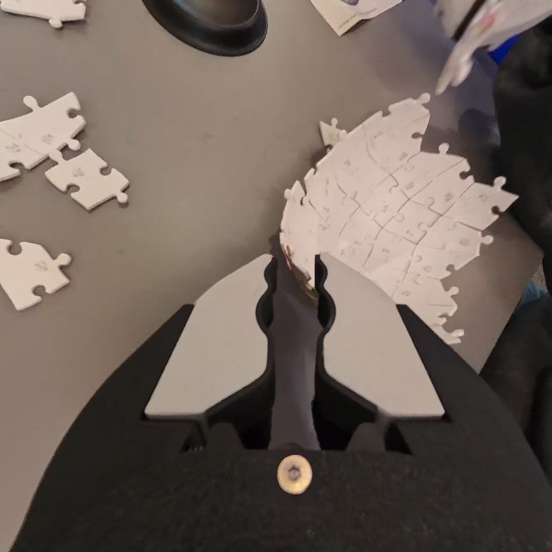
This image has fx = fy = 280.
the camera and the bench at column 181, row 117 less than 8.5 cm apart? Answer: No
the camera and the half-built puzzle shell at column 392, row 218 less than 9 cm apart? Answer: No
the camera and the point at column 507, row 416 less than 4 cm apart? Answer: No
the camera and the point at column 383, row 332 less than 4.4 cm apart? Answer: No
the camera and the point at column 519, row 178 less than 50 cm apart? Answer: Yes
